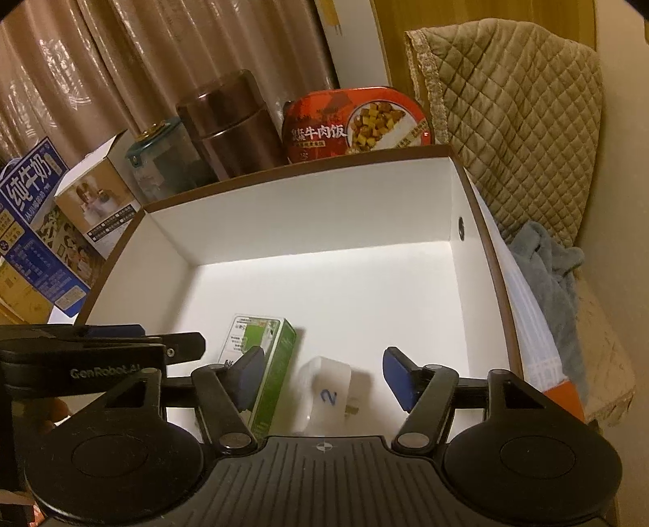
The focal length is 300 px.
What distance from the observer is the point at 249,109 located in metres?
0.34

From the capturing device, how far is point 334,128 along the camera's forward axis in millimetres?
377

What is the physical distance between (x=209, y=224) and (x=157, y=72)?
1.14 metres

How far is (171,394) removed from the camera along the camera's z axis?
0.08 m

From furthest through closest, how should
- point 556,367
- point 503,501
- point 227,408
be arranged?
point 556,367 → point 227,408 → point 503,501

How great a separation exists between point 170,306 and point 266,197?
0.631ft

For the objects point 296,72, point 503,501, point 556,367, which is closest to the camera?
point 503,501

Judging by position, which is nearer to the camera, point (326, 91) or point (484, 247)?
point (484, 247)

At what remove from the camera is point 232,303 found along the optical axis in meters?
0.34

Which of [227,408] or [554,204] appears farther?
[554,204]

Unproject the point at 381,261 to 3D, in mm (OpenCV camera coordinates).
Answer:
(59, -3, 314)

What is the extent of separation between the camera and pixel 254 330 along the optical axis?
26.4cm

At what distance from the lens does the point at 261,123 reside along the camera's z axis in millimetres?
357

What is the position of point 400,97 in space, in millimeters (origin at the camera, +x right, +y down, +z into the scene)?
(90, -201, 320)

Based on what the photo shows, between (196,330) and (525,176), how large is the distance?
1.977ft

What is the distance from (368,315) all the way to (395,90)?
0.26 metres

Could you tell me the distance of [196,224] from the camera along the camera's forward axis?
32.9 centimetres

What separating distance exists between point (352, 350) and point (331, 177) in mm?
155

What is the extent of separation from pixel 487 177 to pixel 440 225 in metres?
0.26

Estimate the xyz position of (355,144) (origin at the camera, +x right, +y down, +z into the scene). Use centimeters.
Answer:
(4.0, -15.8, 37.9)

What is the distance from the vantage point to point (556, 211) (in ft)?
1.70

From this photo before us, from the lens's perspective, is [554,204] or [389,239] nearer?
[389,239]

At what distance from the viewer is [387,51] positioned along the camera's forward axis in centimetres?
37.9
